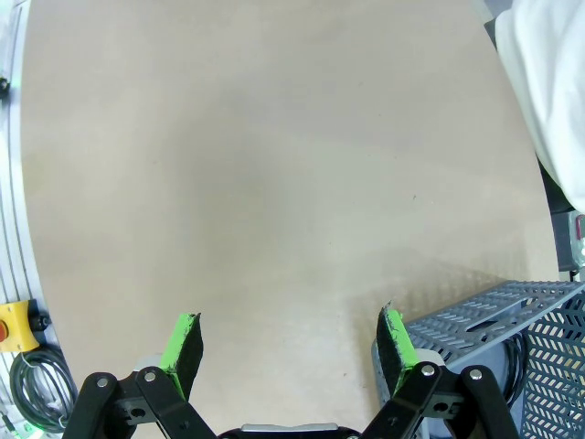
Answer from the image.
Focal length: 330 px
| depth at the yellow button at (x=16, y=324) | 337 mm. |
| depth gap the spot at (x=486, y=22) vs the spot at (x=478, y=398) | 275 mm. |
| 3D dist the yellow button at (x=16, y=324) to the spot at (x=291, y=305) | 399 mm. |
| the spot at (x=291, y=305) distance from viewpoint | 297 mm. |
| the spot at (x=319, y=366) camera depth | 298 mm. |
